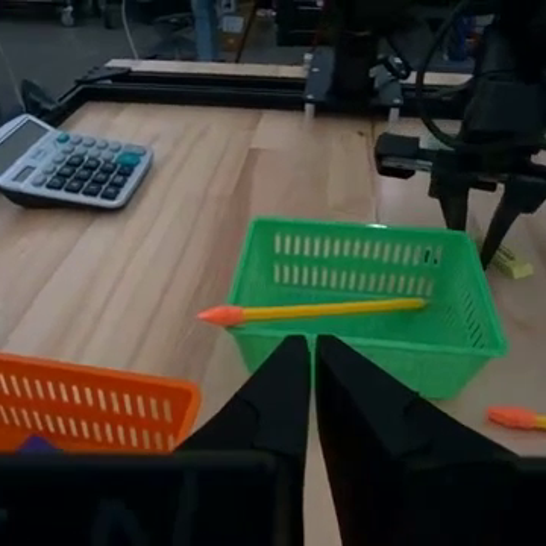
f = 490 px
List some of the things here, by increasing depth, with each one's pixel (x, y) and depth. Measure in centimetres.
1. green plastic basket: [434, 351], 25.9 cm
2. yellow pencil: [228, 316], 26.6 cm
3. purple object: [35, 443], 26.7 cm
4. black office chair: [173, 31], 335.4 cm

